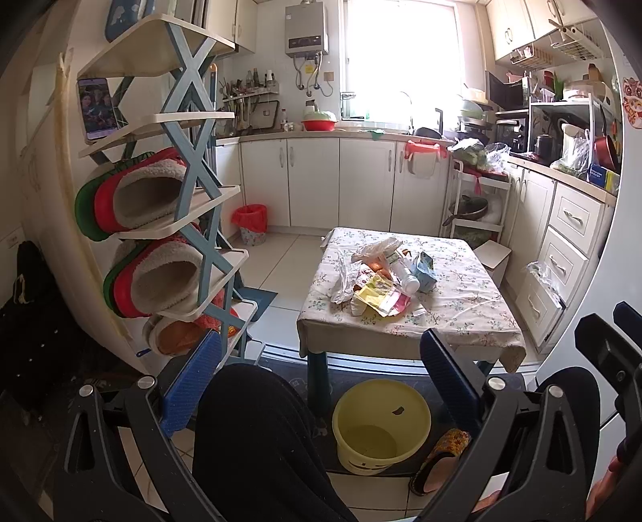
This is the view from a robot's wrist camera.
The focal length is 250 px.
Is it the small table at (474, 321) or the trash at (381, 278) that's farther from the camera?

Checking the small table at (474, 321) against the trash at (381, 278), the farther from the camera turns out to be the trash.

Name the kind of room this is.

A kitchen.

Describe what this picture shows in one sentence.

A wide-angle view of a kitchen with white cabinets, a cloth-covered table holding a pile of packaging, a bucket on the floor in front of it, and a rack of slippers on the left.

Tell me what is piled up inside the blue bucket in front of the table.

The bucket is yellow and looks empty.

